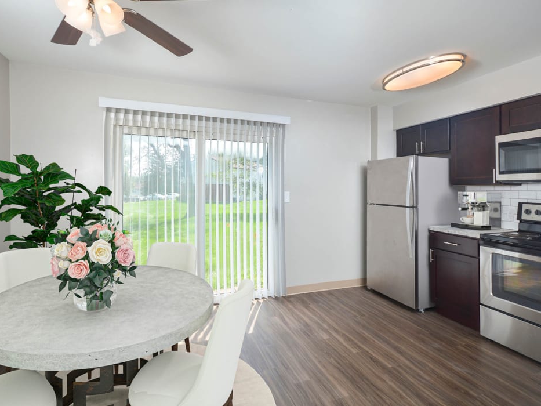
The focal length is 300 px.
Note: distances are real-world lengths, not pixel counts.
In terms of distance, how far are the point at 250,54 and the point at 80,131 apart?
1929 millimetres

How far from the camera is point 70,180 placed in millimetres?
3101

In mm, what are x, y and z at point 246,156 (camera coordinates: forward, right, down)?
(3709, -290, -575)

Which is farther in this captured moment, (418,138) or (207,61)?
(418,138)

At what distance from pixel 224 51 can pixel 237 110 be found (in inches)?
43.3

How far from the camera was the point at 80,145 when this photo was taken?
3.13m

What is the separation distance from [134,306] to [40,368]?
1.47 ft

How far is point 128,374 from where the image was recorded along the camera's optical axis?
4.87ft

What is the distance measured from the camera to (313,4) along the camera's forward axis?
192 centimetres

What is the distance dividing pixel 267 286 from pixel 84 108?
2.85 metres

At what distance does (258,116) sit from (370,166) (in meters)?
1.60

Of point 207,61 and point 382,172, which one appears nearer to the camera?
point 207,61

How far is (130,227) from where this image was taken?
3274 millimetres

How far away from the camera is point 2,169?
2.32 metres

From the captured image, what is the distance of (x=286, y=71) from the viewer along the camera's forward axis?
3.03 m

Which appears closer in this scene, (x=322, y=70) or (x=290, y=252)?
(x=322, y=70)

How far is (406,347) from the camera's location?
2550 millimetres

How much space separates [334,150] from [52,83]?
3307mm

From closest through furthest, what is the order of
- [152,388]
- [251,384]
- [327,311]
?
[152,388] → [251,384] → [327,311]

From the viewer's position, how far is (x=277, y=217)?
3821 millimetres

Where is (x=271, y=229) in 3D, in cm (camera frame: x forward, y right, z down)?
(381, 1, 34)

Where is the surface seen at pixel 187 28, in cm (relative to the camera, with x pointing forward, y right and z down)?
(226, -62, -130)

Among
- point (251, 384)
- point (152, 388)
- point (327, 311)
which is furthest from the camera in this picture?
point (327, 311)
